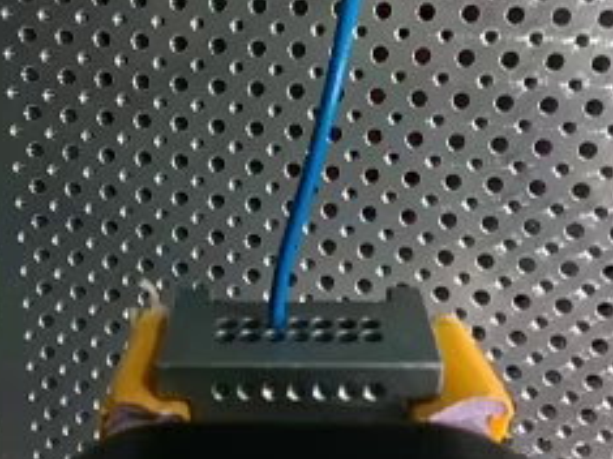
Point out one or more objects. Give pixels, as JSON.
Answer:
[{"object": "dark grey connector", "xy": [298, 348]}, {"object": "blue cable", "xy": [322, 126]}]

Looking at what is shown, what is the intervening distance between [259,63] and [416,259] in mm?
127

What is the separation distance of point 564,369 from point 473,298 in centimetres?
5.9

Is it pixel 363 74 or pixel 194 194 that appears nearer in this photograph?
pixel 363 74

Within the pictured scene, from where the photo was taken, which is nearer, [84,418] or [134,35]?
[134,35]

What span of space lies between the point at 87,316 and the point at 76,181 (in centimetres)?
7.9

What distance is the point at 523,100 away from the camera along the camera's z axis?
0.37m

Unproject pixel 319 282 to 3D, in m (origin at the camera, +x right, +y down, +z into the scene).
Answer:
(0.007, 0.029, 0.419)

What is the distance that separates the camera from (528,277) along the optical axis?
39.8 cm

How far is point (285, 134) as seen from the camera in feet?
1.29

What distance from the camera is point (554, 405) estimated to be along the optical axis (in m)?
0.42

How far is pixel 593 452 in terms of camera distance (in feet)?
1.38

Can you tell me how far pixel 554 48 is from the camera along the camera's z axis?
0.36 m

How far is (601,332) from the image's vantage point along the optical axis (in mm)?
401

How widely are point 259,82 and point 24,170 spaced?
0.456ft

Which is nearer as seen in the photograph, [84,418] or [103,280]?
[103,280]

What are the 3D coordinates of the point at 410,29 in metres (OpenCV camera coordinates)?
(0.049, -0.094, 0.370)

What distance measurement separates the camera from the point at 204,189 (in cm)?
40.9
